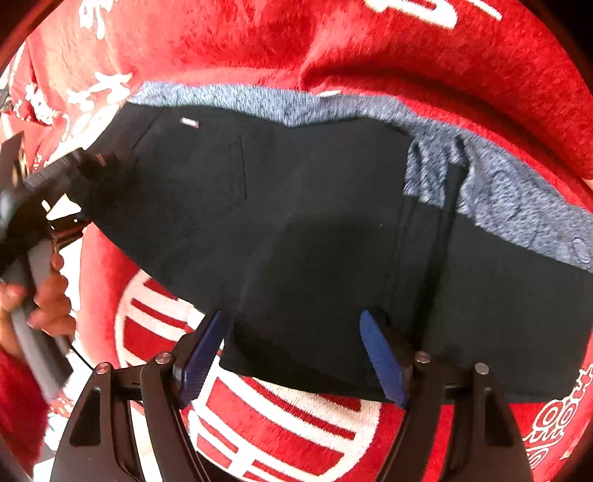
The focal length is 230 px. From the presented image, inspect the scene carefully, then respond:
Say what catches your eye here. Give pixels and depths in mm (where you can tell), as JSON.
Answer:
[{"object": "black pants", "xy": [315, 230], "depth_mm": 136}, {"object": "blue-grey patterned waistband", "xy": [296, 108], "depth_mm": 163}, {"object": "red blanket", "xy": [333, 45]}]

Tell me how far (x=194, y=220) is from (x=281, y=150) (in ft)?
0.276

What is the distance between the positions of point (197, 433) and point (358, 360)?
0.155m

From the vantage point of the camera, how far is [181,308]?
16.0 cm

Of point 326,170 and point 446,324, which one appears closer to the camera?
point 446,324

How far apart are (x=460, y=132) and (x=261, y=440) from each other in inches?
11.10

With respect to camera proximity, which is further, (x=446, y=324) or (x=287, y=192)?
(x=287, y=192)

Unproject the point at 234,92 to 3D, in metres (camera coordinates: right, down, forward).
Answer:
(-0.055, -0.155, 0.177)

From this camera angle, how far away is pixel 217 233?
0.508 ft

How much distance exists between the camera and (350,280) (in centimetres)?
12.7

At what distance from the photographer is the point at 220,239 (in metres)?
0.153

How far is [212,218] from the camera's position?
0.159 m

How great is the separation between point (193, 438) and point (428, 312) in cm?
21.5

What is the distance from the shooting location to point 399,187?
135mm

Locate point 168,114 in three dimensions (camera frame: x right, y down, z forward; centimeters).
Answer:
(-13.8, -15.5, 19.5)

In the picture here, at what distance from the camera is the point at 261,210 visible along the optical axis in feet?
0.500

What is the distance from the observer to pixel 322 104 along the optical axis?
0.519 feet
